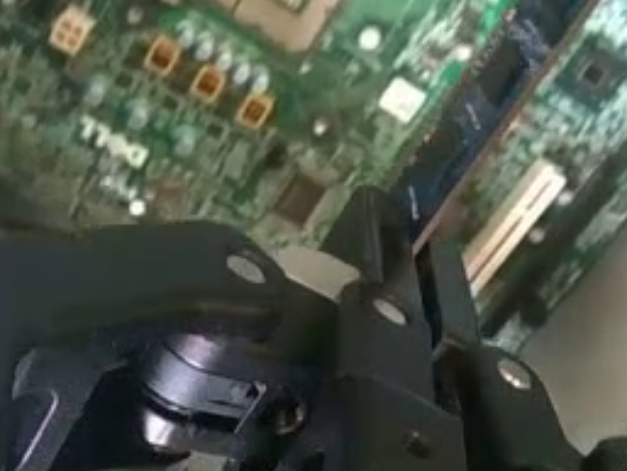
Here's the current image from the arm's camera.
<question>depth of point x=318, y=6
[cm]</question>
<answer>33.6cm</answer>
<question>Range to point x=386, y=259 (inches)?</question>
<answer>5.7in</answer>
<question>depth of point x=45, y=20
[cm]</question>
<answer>34.4cm</answer>
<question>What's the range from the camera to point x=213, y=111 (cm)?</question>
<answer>35.6cm</answer>
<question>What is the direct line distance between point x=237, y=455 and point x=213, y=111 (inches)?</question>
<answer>10.0in</answer>
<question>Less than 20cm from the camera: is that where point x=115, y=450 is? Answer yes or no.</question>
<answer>yes</answer>
